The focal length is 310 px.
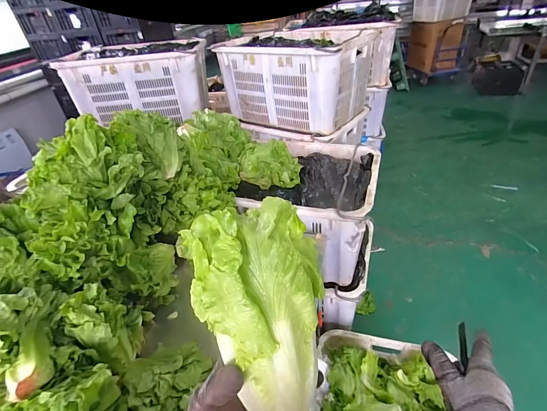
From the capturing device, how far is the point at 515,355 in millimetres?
1526

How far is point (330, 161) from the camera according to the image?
3.826 feet

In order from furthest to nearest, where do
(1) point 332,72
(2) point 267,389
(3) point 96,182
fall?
(1) point 332,72 → (3) point 96,182 → (2) point 267,389

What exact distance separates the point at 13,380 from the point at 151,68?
142.6cm

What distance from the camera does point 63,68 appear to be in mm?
1524

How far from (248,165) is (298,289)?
856mm

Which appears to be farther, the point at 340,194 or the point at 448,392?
the point at 340,194

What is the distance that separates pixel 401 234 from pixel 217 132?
1.565m

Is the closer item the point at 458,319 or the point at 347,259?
the point at 347,259

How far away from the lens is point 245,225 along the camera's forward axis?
0.282 meters

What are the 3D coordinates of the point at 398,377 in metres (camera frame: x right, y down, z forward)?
(0.407, 0.556, 1.003)

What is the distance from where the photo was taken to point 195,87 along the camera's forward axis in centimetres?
158.6

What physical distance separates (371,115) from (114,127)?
1.785 m

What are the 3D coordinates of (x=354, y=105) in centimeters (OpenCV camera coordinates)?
(38.0, -46.8, 145.3)

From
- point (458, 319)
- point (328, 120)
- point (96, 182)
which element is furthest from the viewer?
point (458, 319)

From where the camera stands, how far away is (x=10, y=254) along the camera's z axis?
2.206ft

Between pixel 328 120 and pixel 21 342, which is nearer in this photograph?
pixel 21 342

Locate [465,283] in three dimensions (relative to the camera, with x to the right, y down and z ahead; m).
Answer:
(1.059, 0.430, 1.712)

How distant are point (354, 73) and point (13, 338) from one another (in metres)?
1.395

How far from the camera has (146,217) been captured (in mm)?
841

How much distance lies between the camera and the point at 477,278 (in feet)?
5.668

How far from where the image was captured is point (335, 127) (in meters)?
1.368

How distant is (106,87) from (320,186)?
1251mm
